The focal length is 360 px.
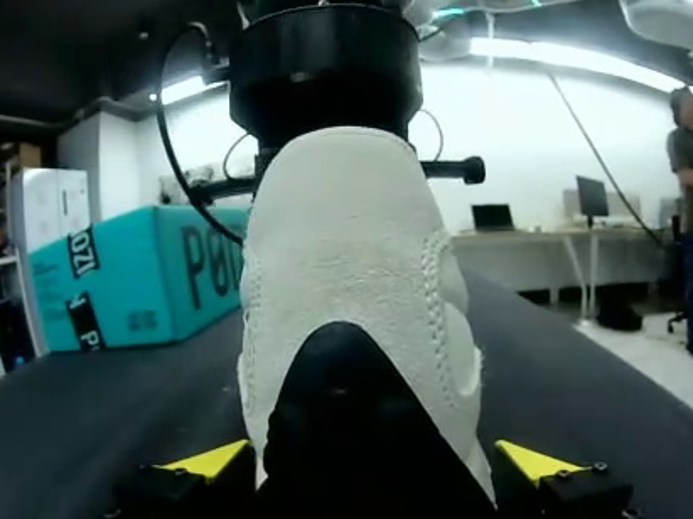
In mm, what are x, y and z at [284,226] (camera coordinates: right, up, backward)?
(-17, 9, -96)

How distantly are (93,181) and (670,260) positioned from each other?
19.963ft

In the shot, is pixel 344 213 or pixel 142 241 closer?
pixel 344 213

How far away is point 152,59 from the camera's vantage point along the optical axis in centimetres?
282.2

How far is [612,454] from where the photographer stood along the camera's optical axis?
0.10m

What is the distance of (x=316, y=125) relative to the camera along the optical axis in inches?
4.87

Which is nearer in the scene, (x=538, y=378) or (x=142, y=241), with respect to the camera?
(x=538, y=378)

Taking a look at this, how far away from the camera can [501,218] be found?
2.77 m

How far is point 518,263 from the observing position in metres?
3.11

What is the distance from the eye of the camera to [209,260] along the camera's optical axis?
463 mm

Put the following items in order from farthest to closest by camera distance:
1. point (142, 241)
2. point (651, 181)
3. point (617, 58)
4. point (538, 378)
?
point (651, 181), point (617, 58), point (142, 241), point (538, 378)

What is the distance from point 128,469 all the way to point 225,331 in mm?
268

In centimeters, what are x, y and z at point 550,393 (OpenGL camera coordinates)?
(11.4, -7.2, -16.5)

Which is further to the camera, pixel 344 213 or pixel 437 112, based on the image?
pixel 437 112

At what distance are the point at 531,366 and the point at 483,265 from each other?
10.415ft

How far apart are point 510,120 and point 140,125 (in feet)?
12.84

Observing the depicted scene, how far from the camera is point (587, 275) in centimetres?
284.1

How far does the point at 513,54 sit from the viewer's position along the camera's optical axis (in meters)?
2.75

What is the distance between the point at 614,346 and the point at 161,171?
14.424ft

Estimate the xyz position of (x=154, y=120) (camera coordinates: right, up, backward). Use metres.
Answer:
(-2.179, 1.660, -3.426)

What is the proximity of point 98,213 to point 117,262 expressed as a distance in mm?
3320

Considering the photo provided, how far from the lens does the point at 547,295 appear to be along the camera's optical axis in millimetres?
3101

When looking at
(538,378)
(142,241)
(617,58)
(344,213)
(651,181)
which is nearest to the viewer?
(344,213)
